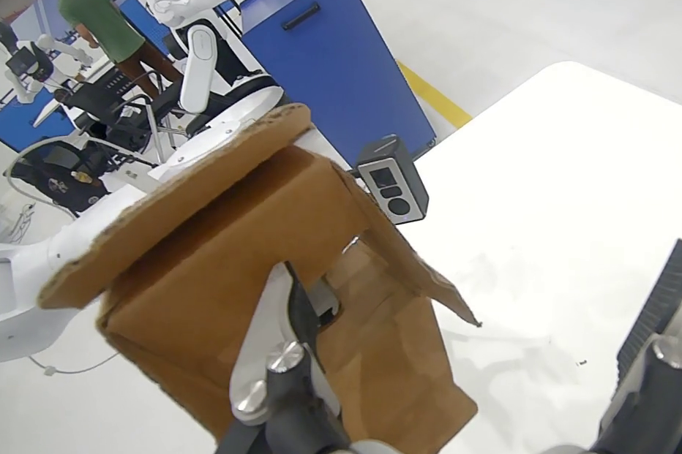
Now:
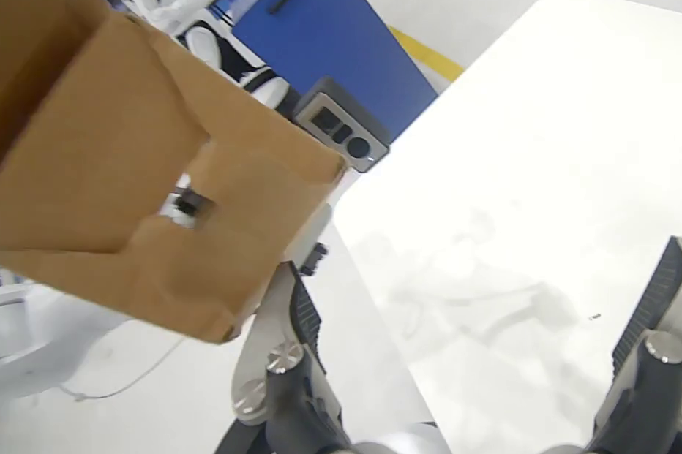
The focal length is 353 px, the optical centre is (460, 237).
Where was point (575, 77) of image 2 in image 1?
[577, 144]
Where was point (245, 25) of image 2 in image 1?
[255, 35]
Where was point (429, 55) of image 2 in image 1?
[427, 90]
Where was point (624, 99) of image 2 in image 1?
[620, 172]
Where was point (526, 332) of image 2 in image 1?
[519, 377]
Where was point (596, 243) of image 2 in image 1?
[589, 300]
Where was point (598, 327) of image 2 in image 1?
[585, 375]
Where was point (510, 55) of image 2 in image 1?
[518, 113]
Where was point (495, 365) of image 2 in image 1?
[486, 408]
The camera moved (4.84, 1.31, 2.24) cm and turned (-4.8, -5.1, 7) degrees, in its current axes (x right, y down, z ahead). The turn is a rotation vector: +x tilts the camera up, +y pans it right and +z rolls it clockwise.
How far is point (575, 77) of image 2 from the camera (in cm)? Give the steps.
Same point in image 1: (577, 144)
Lens distortion: small
Corrected for the turn = (577, 144) rotated by (4.8, 5.1, -7) degrees = (602, 91)
Disparity in x = 602 - 575 = 27 px
Pixels from centre = 602 - 460 = 142 px
Depth = (focal length * move right - pixels from centre * move ahead) / disparity = (353 * 4.84 - 142 * 2.24) / 27 = (1708.52 - 318.08) / 27 = 1390.44 / 27 = 51.5 cm
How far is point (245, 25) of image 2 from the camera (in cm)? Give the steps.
Same point in image 1: (255, 35)
Lens distortion: too large to triangulate
Depth ≈ 106.7 cm
